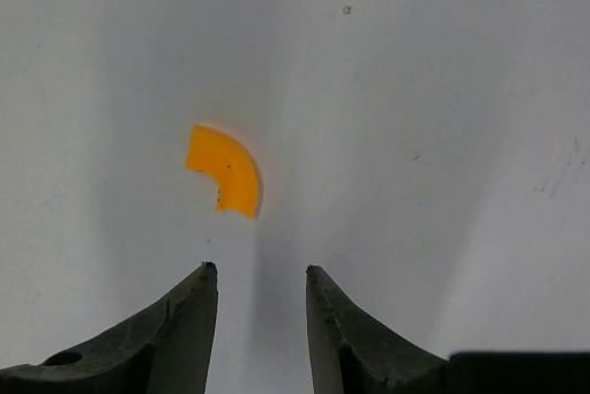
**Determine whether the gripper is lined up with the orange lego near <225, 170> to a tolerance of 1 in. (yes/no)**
Yes

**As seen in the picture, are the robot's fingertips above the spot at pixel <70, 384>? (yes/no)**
Yes

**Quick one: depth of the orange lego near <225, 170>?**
7.2 in

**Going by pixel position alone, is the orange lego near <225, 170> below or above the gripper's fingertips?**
Above

